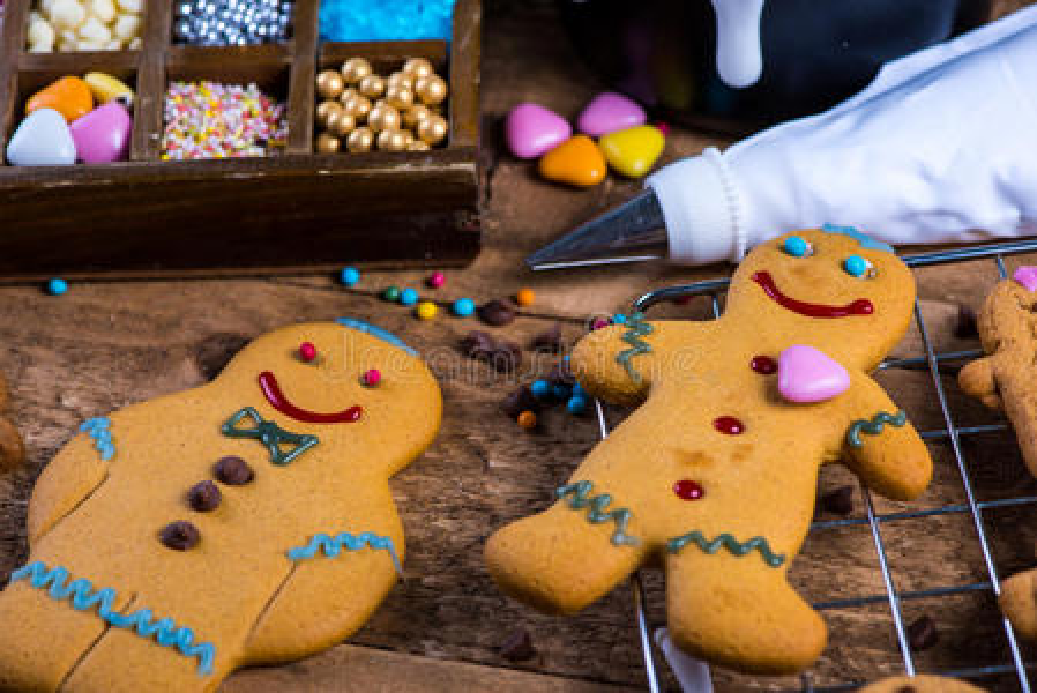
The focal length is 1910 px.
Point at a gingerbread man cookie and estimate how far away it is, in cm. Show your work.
Pixel: (730, 449)
Endpoints: (573, 610), (888, 250)
Size in the image = √((888 - 573)² + (610 - 250)²) = 478 px
True size ≈ 10.3 cm
Distance = focal length × true size / size in the image = 1910 × 10.3 / 478 = 41.2 cm
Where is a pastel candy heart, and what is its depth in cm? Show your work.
Pixel: (809, 375)
Endpoints: (779, 368), (848, 386)
Size in the image = √((848 - 779)² + (386 - 368)²) = 71 px
True size ≈ 1.6 cm
Distance = focal length × true size / size in the image = 1910 × 1.6 / 71 = 43.0 cm
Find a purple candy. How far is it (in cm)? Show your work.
Pixel: (534, 130)
Endpoints: (504, 130), (571, 128)
Size in the image = √((571 - 504)² + (130 - 128)²) = 67 px
True size ≈ 1.8 cm
Distance = focal length × true size / size in the image = 1910 × 1.8 / 67 = 51.3 cm
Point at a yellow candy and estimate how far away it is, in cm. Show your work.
Pixel: (633, 148)
Endpoints: (606, 155), (664, 142)
Size in the image = √((664 - 606)² + (155 - 142)²) = 59 px
True size ≈ 1.6 cm
Distance = focal length × true size / size in the image = 1910 × 1.6 / 59 = 51.8 cm
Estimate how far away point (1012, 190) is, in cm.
46.9
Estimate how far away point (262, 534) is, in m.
0.416
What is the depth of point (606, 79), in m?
0.513
